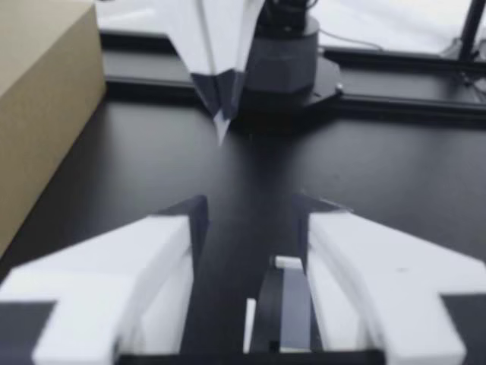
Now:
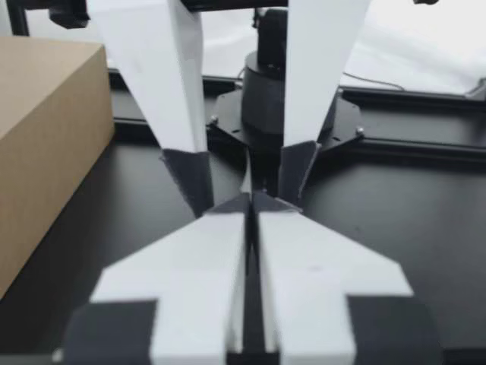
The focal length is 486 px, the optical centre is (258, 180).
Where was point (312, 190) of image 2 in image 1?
[295, 143]
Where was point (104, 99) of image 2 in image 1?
[96, 58]
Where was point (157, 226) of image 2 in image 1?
[151, 176]
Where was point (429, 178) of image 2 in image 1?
[403, 131]
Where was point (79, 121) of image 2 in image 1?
[74, 78]
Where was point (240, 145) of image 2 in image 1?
hidden
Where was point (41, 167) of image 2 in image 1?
[42, 121]
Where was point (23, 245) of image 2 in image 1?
[29, 192]
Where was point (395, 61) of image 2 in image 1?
[374, 22]
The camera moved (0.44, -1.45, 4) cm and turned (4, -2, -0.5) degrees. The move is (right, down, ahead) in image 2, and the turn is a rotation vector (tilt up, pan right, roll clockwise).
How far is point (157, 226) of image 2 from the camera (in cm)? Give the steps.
Match in image 1: (151, 176)
Lens distortion: small
Without the rotation = (151, 176) rotated by (-4, 2, 0.5) degrees = (168, 209)
Disparity in y = 209 - 226 = -17 px
Pixels from centre = 209 - 180 = 29 px
Depth = (focal length * move down - pixels from centre * move ahead) / disparity = (486 * (-1.45) - 29 * 4) / (-17) = (-704.7 - 116) / (-17) = -820.7 / (-17) = 48.3 cm
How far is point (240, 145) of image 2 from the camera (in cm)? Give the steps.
Match in image 1: hidden, so can't triangulate
Depth ~ 61.3 cm
